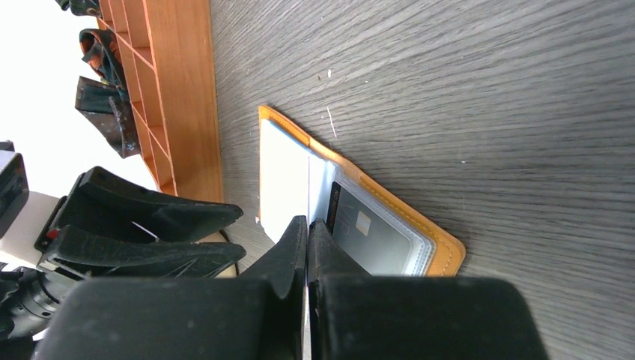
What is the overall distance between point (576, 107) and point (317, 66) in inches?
4.57

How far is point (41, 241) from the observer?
21.0cm

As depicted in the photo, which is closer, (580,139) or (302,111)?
(580,139)

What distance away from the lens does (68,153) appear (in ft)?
2.428

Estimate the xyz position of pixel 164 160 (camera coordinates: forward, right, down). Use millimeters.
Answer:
(388, -179, -29)

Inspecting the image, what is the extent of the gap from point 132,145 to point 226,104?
23.4 cm

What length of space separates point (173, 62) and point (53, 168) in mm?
669

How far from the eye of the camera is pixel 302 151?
18.5cm

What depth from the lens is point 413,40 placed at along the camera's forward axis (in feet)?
0.394

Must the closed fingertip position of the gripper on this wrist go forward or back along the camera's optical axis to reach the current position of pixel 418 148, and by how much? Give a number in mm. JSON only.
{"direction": "back", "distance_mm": 18}

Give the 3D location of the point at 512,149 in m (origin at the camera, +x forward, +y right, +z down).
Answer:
(0.102, 0.063, -0.011)

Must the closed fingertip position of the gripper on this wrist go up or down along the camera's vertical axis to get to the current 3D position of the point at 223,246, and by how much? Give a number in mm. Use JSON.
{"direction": "down", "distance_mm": 30}

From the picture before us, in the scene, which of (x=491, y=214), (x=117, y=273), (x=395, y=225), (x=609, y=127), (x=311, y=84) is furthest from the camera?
(x=117, y=273)

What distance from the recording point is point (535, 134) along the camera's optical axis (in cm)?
9.5

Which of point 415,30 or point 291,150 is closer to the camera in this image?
point 415,30

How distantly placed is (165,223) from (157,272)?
0.047 metres

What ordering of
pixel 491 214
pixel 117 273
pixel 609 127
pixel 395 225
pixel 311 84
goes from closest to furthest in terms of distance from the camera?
1. pixel 609 127
2. pixel 491 214
3. pixel 395 225
4. pixel 311 84
5. pixel 117 273

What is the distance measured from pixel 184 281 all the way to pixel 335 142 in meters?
0.145

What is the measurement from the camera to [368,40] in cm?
13.7

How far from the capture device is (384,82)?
13.6 centimetres

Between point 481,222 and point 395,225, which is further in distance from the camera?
point 395,225

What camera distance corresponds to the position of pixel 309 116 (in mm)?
187

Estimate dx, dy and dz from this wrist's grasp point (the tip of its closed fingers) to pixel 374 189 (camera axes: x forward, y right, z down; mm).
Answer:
(2, 32, -16)

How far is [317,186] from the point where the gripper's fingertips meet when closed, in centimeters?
3.8

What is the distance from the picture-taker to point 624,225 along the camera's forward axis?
0.084 metres

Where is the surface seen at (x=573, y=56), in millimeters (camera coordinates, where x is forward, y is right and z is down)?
(83, 68, -33)

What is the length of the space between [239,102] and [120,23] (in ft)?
0.721
